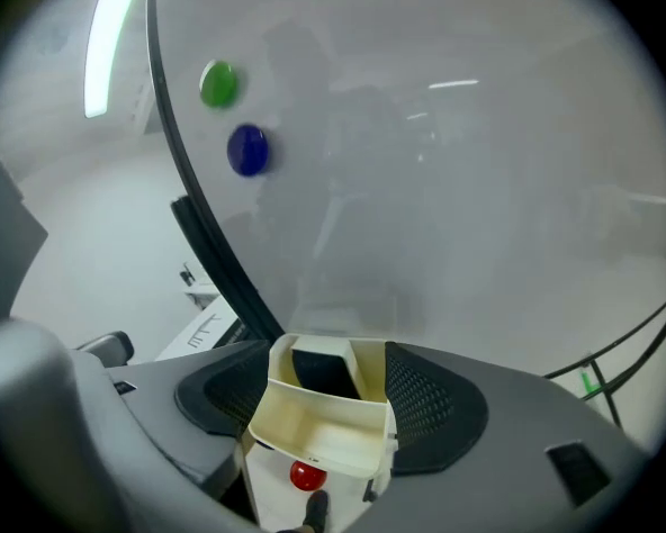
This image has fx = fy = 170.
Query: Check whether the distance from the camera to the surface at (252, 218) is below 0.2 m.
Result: yes
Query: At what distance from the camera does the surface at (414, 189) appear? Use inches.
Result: 3.2 in
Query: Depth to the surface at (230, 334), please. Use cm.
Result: 51.0 cm
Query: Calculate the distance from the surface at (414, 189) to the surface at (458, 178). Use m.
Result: 0.024 m
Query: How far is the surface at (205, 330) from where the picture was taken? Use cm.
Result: 55.7 cm
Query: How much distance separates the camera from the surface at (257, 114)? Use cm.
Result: 7.8 cm
